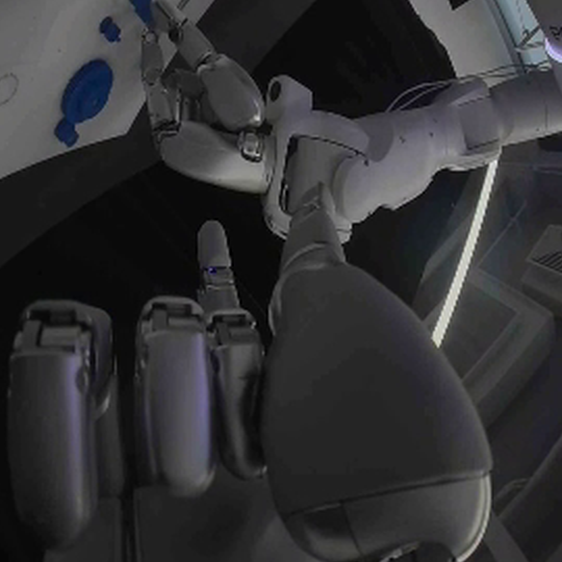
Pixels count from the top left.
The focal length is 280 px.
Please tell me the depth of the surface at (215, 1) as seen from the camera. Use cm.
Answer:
It's about 29.7 cm away.
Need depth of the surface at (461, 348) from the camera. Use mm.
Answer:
I'd say 2067 mm.
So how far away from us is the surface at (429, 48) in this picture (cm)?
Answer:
I'd say 134.5 cm.
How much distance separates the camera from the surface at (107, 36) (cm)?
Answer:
Maybe 18.1 cm.
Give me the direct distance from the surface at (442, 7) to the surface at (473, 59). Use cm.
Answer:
Straight line: 57.6 cm.
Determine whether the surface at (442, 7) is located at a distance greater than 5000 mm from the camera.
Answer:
No
